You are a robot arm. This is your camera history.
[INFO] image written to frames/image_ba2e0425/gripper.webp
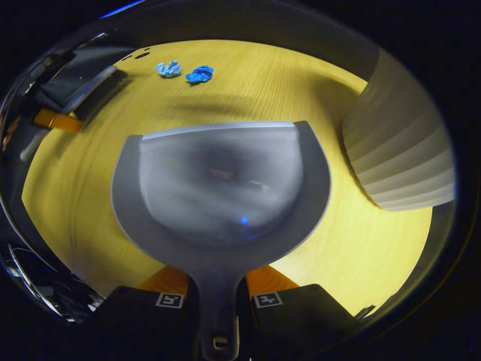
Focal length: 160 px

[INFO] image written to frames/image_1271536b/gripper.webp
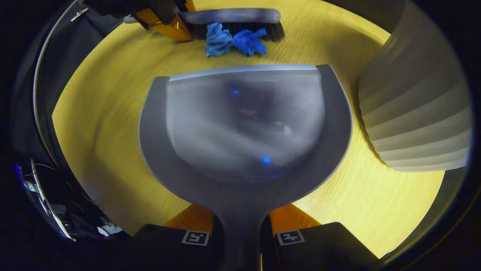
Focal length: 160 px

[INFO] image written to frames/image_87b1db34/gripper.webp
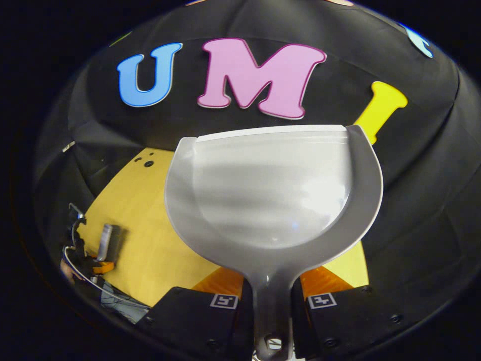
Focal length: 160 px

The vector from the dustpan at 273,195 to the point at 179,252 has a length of 25.1 cm.
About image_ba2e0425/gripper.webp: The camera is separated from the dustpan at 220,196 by 15.5 cm.
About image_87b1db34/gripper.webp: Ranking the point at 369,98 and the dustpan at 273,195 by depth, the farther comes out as the point at 369,98.
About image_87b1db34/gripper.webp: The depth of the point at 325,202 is 13.8 cm.
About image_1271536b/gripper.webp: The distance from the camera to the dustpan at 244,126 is 15.8 cm.
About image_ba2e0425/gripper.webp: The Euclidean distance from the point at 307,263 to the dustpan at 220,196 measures 12.7 cm.
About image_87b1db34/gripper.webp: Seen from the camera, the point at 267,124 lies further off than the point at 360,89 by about 15.2 cm.
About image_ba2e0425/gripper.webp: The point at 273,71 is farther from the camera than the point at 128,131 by 4.6 cm.
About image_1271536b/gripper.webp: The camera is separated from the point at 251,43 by 16.7 cm.
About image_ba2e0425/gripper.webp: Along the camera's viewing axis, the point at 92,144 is 17.4 cm out.
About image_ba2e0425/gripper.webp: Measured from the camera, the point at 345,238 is 14.9 cm away.
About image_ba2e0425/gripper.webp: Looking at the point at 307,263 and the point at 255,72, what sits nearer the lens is the point at 307,263.
